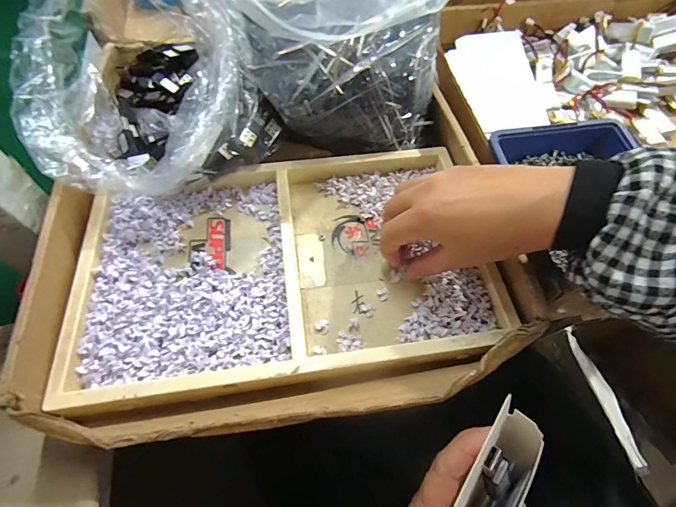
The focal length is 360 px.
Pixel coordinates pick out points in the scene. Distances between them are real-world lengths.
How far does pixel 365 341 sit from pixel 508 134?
21.4 centimetres

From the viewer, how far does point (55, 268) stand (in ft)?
0.84

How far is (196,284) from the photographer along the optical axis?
283 millimetres

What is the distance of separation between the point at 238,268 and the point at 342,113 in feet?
0.54

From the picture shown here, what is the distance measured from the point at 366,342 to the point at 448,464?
9.2 cm

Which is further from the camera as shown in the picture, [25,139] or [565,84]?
[565,84]

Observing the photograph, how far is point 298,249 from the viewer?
1.013ft

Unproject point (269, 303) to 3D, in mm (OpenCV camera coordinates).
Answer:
(-53, 39, 277)

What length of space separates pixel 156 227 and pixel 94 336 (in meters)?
0.10

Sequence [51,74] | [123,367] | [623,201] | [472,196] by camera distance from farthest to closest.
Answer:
[51,74]
[123,367]
[472,196]
[623,201]

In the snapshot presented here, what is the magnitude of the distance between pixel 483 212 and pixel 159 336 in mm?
238

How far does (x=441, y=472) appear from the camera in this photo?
21.8 centimetres

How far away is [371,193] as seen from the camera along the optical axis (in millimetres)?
339

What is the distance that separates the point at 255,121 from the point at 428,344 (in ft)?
0.78

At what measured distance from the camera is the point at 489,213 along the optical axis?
214 millimetres

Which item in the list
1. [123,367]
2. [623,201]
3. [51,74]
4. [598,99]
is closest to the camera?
[623,201]

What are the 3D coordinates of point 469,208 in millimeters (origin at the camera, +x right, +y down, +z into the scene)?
(81, -28, 220)

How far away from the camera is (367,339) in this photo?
269 mm

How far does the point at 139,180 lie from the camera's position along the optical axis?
27.4cm

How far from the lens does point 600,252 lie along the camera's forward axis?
0.18 meters

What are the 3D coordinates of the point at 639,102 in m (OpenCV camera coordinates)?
(0.338, -0.169, 0.399)

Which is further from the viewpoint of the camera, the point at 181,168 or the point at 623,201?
the point at 181,168

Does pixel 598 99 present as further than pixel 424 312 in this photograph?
Yes
